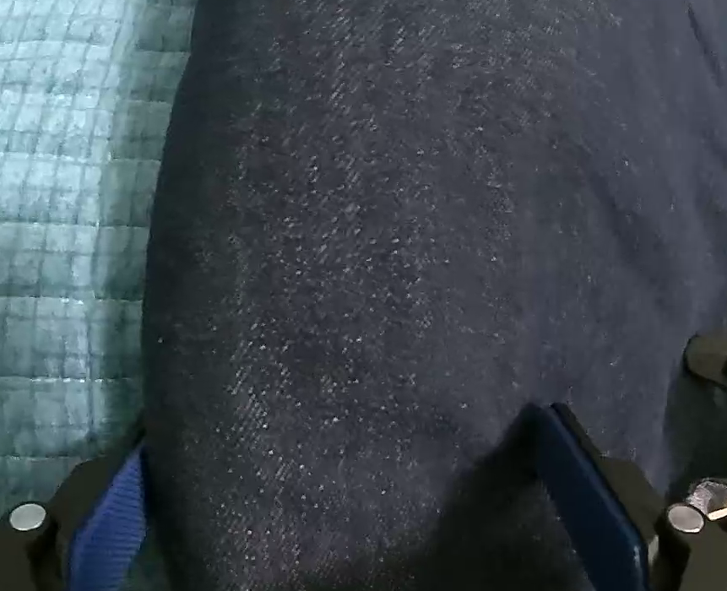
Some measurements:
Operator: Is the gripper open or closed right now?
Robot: It's open.
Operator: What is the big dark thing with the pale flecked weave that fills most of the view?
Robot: It looks like a piece of dark denim fabric, probably a garment.
Operator: Camera distance of the dark navy denim garment located at 442,153? (Unit: cm) Return JSON.
Robot: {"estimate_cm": 11.5}
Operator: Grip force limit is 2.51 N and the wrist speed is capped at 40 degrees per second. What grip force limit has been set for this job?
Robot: 2.51 N
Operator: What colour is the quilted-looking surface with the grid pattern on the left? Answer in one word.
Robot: Teal
